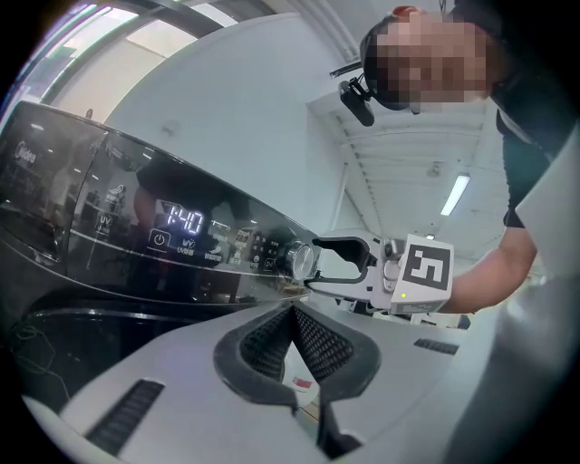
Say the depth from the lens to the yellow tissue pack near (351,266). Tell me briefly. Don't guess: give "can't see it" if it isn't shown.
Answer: can't see it
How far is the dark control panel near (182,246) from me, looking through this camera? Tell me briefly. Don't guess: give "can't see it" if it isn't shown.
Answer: 10.9cm, roughly.
